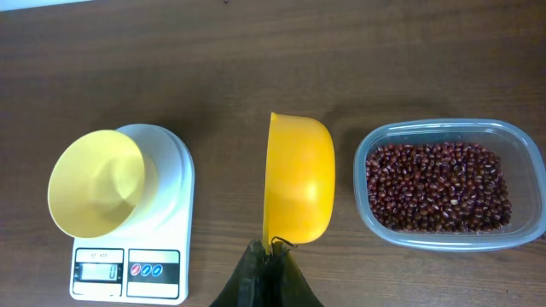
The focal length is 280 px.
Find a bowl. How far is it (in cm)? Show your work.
Position in the image: (493, 133)
Opposite edges: (450, 118), (450, 251)
Size in the image = 251 - 118 = 133 px
True size ≈ 12.2 cm
Distance from the camera = focal length · true size / size in the image = 280 · 12.2 / 133 = 25.7 cm
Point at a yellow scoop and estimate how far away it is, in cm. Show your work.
Position in the image: (300, 165)
Opposite edges: (265, 181), (333, 184)
Size in the image = √((333 - 265)² + (184 - 181)²) = 68 px
True size ≈ 2.6 cm
Distance from the camera = focal length · true size / size in the image = 280 · 2.6 / 68 = 10.7 cm
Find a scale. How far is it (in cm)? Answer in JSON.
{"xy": [130, 263], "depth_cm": 33.4}
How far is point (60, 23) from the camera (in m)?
0.499
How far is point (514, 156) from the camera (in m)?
0.261
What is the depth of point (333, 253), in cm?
31.9
